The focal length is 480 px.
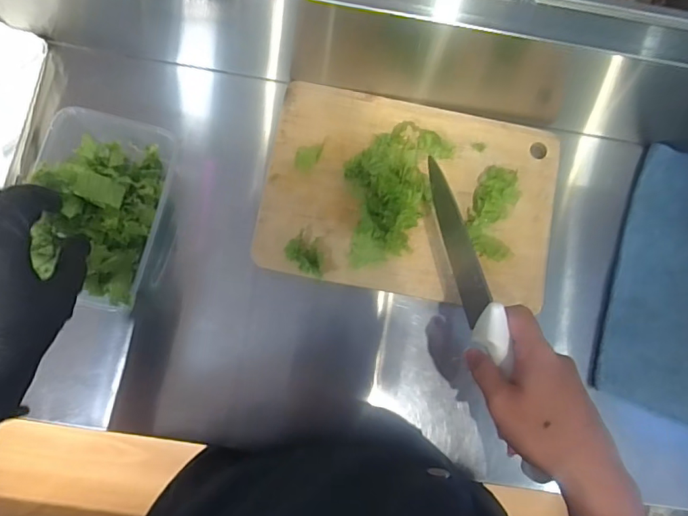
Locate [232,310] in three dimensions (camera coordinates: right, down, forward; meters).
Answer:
(-0.233, 0.109, 0.988)

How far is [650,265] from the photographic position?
512mm

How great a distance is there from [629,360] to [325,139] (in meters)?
0.40

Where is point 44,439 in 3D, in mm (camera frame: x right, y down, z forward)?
(-747, 453, 1174)

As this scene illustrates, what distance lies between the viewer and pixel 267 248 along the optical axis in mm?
480

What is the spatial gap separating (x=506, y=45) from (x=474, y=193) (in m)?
0.17

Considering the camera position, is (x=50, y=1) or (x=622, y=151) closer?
(x=50, y=1)

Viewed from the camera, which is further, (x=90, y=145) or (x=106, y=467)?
(x=106, y=467)

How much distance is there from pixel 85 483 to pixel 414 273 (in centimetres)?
114.5

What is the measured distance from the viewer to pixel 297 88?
504mm

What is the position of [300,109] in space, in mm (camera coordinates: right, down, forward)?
(-46, -155, 501)

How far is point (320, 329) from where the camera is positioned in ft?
3.27

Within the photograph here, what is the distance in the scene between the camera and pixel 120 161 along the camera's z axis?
18.68 inches

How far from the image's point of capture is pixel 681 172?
1.743 feet

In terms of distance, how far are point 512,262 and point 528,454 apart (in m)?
0.21

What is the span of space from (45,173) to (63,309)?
15.6cm

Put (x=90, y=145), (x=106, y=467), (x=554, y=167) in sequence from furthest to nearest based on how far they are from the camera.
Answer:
(x=106, y=467) > (x=554, y=167) > (x=90, y=145)

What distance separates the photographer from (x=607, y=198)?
1.834 ft

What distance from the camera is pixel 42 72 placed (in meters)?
0.48

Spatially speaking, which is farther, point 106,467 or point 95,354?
point 106,467

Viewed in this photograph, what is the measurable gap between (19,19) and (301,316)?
0.67 m

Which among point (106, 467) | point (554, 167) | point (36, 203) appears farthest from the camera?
point (106, 467)

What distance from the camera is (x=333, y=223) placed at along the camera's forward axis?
484mm
